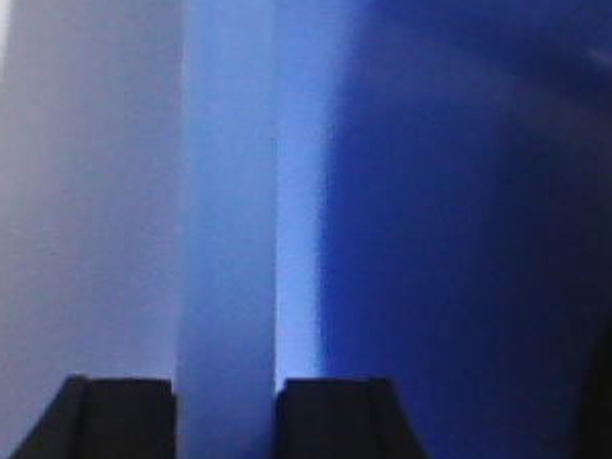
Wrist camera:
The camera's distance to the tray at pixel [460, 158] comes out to 26.0 cm.
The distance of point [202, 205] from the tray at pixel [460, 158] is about 15.5 cm.
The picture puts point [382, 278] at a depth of 23.1 cm.
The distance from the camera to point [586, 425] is 24.7 cm.
